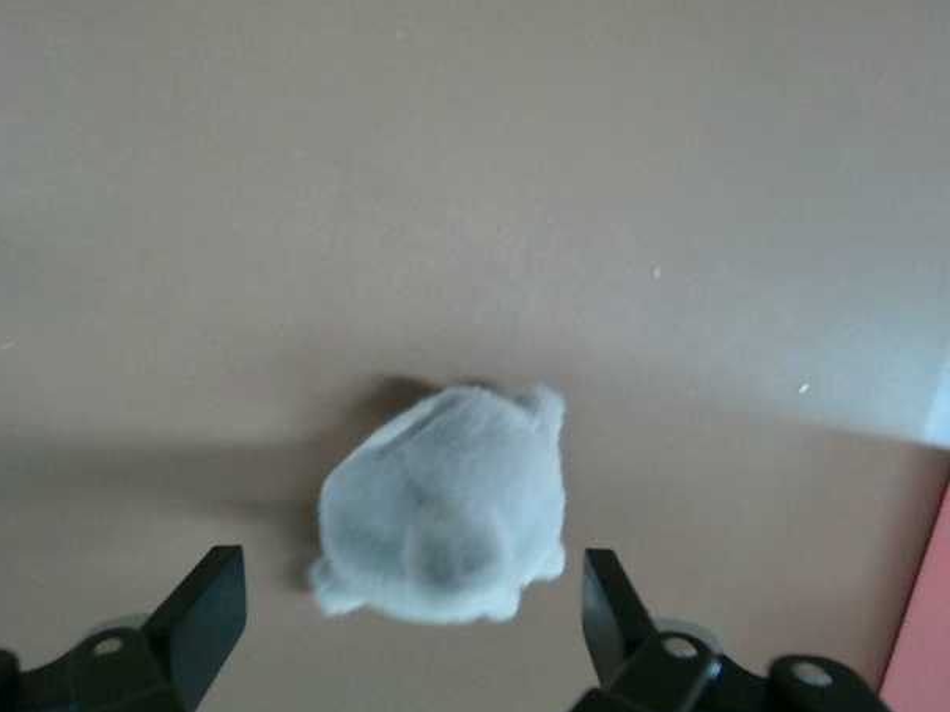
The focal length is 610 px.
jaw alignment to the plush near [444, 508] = right: 0.8 cm and up: 1.2 cm
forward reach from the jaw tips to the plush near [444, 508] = 2.9 cm
